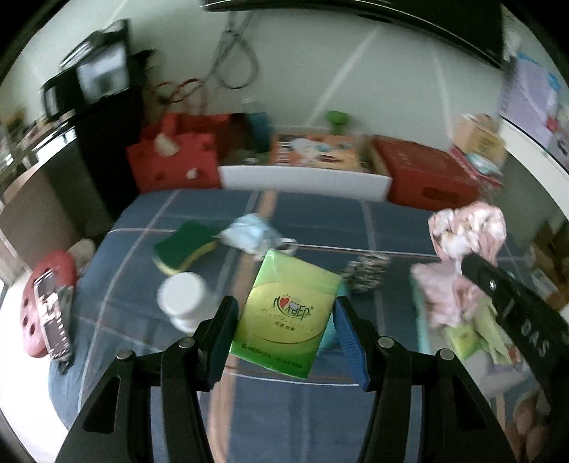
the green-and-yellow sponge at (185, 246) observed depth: 32 centimeters.
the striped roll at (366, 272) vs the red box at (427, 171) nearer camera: The striped roll.
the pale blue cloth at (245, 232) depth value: 35 centimeters.
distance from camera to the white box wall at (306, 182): 48 centimeters.
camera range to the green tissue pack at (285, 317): 11 centimeters.
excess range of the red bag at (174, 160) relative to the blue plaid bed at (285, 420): 29 centimeters.
